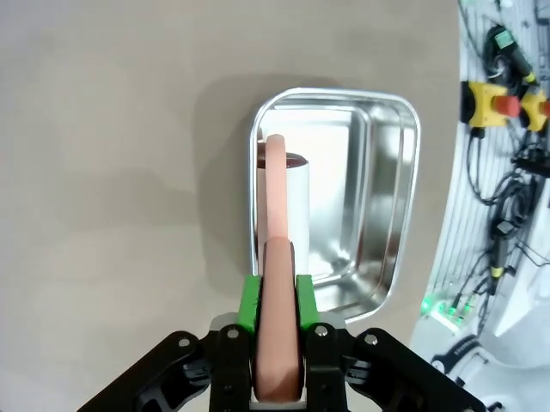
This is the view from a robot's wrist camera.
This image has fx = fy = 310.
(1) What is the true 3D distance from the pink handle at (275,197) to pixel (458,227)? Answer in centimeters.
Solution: 55 cm.
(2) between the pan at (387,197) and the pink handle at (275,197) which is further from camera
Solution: The pan.
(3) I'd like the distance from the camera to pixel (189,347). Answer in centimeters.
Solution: 10 cm.
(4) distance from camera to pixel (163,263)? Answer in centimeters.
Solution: 24 cm.
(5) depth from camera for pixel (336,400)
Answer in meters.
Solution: 0.08 m.
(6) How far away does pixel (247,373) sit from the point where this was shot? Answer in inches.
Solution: 3 in.
